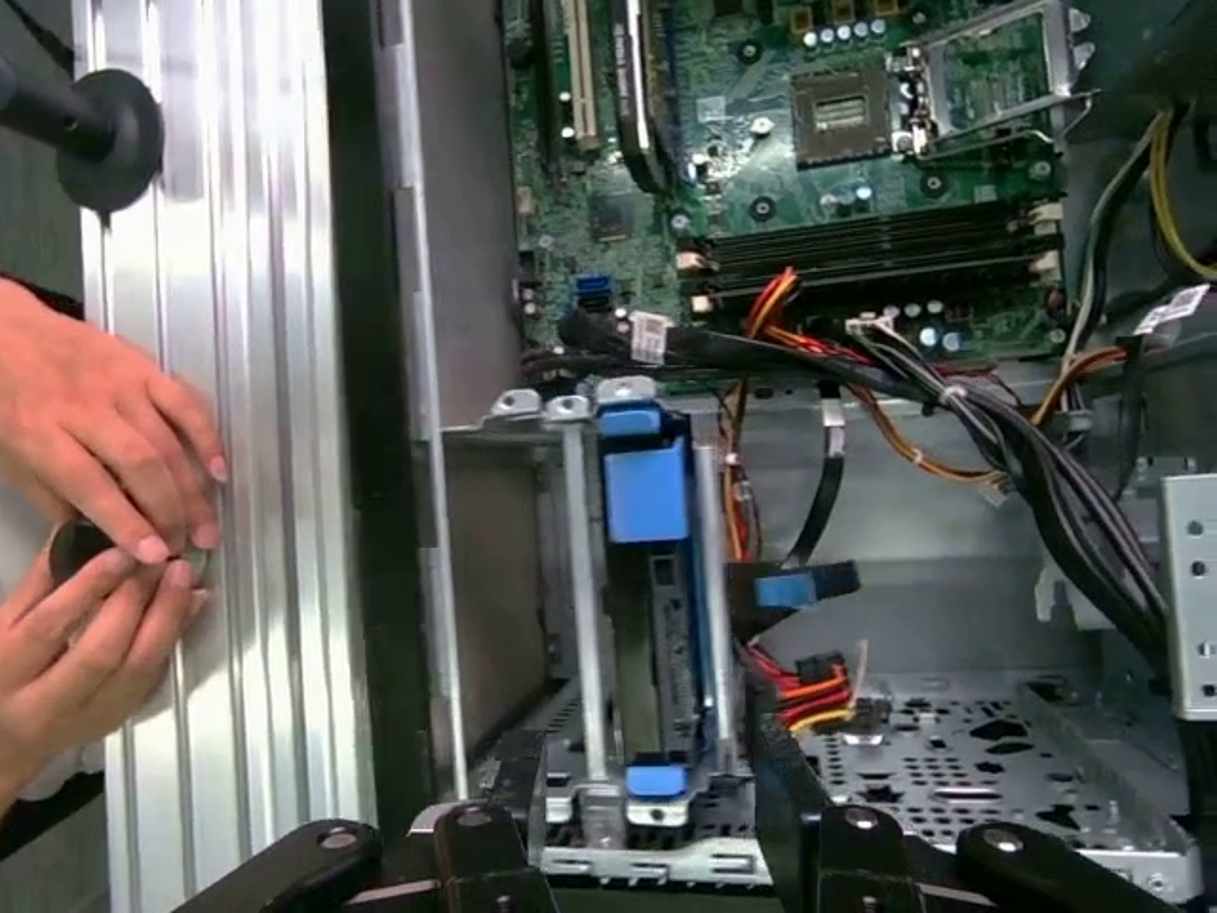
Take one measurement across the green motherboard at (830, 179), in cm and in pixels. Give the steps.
True size ≈ 24.7 cm
Opposite edges: (516, 179), (1062, 179)
Size in pixels = 1062 − 516 = 546 px
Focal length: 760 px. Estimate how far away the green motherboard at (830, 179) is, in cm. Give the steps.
Distance from the camera = focal length × true size ÷ size in pixels = 760 × 24.7 ÷ 546 = 34.4 cm
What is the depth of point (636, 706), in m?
0.225
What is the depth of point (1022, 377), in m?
0.331
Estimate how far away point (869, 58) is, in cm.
33.7
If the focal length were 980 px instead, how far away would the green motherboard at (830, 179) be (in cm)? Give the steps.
Distance from the camera = focal length × true size ÷ size in pixels = 980 × 24.7 ÷ 546 = 44.3 cm
